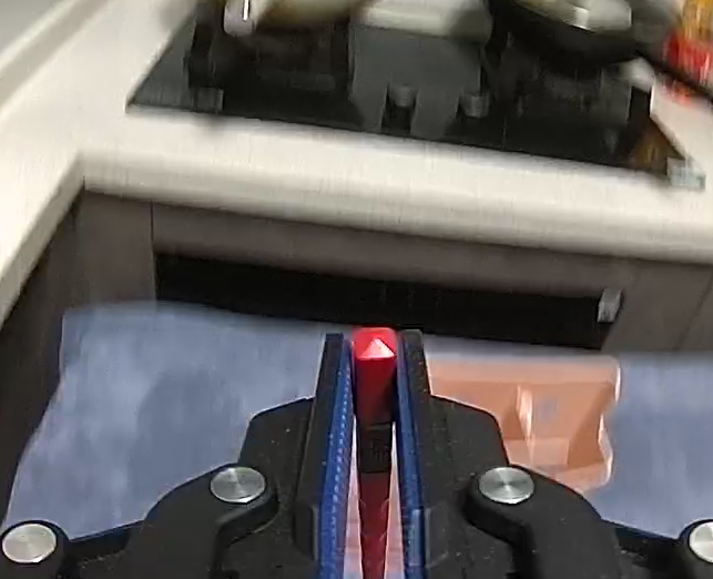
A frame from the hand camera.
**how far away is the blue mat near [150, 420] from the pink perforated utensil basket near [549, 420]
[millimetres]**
Close to 297 mm.

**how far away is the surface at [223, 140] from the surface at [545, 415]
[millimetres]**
Close to 476 mm.

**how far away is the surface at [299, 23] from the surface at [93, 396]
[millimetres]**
Close to 547 mm.

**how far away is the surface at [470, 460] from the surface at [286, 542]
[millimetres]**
Close to 26 mm.

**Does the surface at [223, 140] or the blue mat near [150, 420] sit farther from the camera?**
The surface at [223, 140], by depth.

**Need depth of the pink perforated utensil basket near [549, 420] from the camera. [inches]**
Somewhere near 17.6 in.

